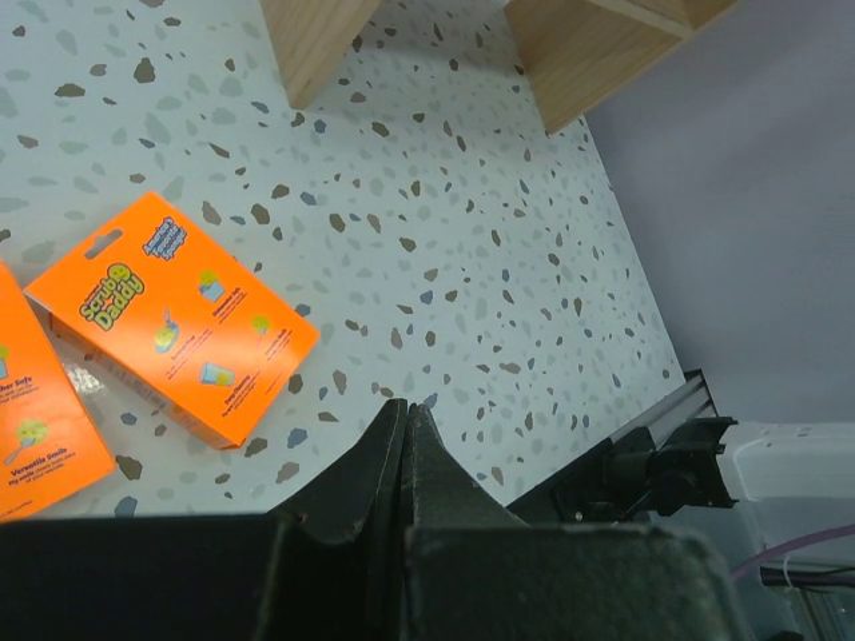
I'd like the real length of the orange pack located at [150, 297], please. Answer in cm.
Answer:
15.0
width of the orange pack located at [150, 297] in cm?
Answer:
10.6
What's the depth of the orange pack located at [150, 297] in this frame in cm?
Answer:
32.6
